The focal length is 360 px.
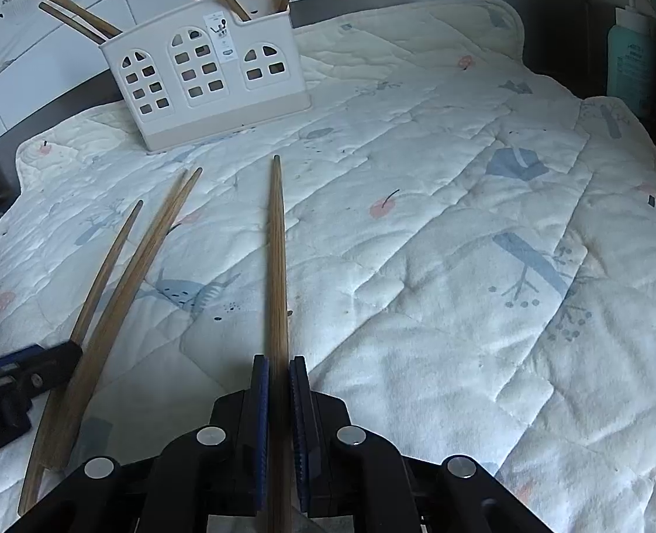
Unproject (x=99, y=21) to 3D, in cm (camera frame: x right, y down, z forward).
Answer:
(-20.8, -24.3, 23.5)

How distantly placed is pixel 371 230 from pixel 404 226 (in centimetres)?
1.7

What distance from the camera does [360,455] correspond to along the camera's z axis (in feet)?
0.233

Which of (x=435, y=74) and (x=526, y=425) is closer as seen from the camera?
(x=526, y=425)

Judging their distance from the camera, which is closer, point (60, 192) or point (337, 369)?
point (337, 369)

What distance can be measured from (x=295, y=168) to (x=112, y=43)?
0.796 ft

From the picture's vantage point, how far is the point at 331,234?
0.594ft

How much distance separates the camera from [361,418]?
4.30 inches

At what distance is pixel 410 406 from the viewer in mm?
109

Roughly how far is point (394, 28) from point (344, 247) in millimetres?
338

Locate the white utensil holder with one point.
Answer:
(211,79)

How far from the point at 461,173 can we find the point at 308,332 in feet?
0.444

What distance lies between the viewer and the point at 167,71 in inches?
11.43

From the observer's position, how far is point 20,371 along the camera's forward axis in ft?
0.333

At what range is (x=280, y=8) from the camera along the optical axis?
0.899 feet

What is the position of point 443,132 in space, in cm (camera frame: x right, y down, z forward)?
(8.8, -9.9, 24.7)

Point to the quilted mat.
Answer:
(480, 241)

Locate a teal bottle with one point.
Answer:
[629, 54]

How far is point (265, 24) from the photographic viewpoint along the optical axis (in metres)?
0.274

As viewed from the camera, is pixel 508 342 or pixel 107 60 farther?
pixel 107 60
